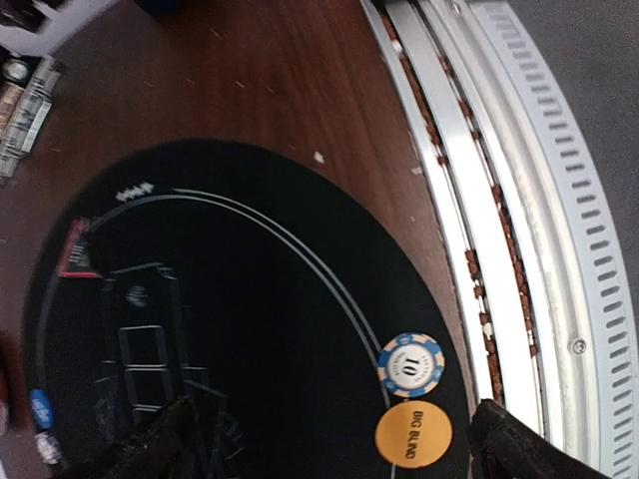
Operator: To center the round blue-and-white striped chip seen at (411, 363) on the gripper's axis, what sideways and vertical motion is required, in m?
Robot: 0.049 meters right; 0.057 meters down.
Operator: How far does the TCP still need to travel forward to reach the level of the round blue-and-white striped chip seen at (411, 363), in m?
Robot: 0.085 meters.
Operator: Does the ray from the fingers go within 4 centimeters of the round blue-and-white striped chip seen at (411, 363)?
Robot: Nope.
